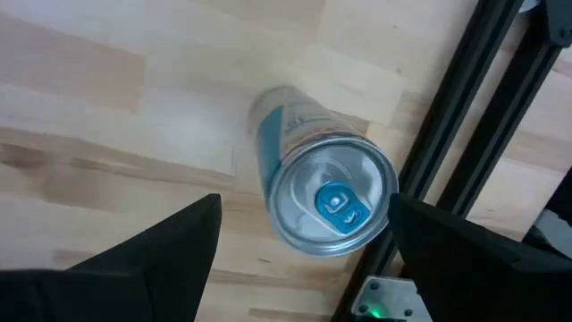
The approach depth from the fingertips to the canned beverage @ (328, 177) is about 0.6 cm.
